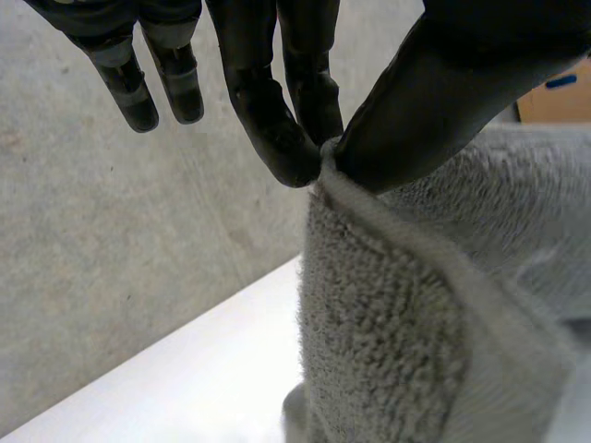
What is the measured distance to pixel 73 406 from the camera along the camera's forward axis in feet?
1.829

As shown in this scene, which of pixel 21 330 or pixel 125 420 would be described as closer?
pixel 125 420

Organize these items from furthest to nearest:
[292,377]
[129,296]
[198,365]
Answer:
[129,296], [198,365], [292,377]

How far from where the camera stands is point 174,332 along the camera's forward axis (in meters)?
0.684

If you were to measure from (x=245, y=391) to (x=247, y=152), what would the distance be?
1.597 feet

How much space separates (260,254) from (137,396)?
361 mm

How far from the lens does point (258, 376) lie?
1.498 feet

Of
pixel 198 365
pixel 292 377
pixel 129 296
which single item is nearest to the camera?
pixel 292 377

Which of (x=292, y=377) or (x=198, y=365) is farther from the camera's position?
(x=198, y=365)

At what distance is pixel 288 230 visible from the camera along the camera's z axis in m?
0.825

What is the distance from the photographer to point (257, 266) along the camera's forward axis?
2.572ft

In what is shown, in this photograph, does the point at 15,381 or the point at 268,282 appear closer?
the point at 15,381

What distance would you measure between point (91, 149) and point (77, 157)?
0.026 meters

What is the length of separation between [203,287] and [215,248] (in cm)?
8.0

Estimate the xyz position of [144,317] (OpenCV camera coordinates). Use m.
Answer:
(-0.278, 0.171, 0.661)

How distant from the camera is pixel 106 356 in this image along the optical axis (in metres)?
0.628

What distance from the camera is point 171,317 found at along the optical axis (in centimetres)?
68.7

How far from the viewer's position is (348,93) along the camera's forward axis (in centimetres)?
91.3

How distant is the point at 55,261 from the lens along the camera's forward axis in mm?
586

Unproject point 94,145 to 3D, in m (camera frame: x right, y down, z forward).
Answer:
(-0.344, -0.135, 0.613)

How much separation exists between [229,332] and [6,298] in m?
0.345

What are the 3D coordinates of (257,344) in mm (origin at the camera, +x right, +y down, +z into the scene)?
(-58, 176, 530)

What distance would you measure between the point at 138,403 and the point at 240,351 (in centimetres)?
15.3
